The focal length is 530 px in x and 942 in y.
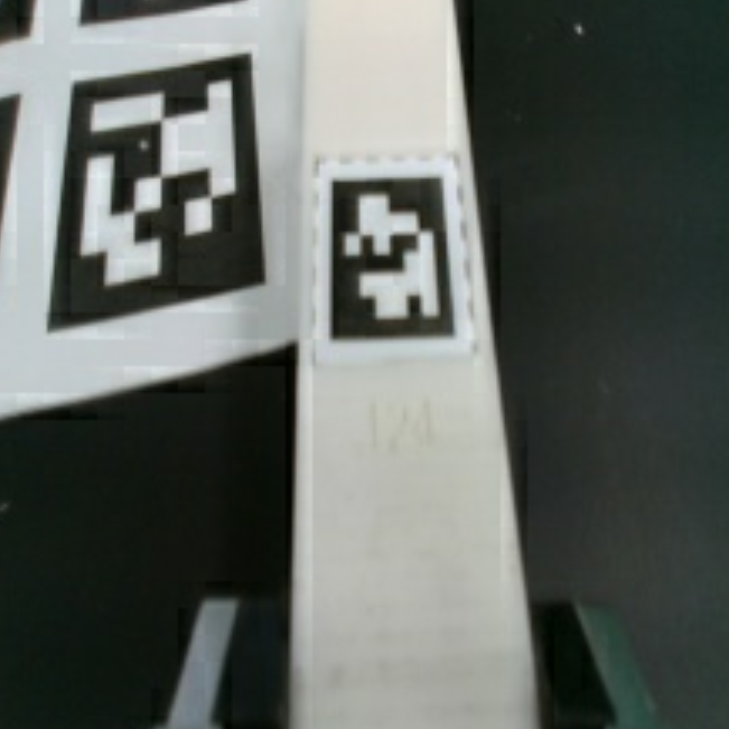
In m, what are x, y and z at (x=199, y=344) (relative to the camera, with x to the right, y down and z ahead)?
(-0.037, -0.003, 0.121)

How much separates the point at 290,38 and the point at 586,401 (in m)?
0.10

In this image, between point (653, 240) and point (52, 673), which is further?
point (653, 240)

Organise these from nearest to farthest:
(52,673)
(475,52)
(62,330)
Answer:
(52,673), (62,330), (475,52)

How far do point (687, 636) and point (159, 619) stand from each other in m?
0.10

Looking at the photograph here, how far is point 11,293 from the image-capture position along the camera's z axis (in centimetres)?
12.7

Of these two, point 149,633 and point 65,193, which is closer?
point 149,633

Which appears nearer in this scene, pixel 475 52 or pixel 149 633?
pixel 149 633

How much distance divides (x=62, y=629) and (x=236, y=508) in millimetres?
34

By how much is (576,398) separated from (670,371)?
0.072 feet

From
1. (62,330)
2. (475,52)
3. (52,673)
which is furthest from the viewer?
(475,52)

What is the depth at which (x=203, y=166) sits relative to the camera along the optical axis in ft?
0.46

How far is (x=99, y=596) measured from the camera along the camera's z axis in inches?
4.06

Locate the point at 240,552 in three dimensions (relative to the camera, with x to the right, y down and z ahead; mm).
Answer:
(-25, 21, 105)

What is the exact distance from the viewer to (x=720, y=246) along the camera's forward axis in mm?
128

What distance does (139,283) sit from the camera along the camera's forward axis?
127 mm

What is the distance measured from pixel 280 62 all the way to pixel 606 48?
94mm

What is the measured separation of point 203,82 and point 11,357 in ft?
0.21

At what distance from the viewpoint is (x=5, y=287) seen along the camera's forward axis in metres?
0.13

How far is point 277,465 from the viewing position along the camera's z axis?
111 millimetres

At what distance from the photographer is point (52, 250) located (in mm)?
131

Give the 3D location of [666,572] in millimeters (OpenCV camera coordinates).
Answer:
(59, 23, 102)

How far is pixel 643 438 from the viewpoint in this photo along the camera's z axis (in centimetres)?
11.2
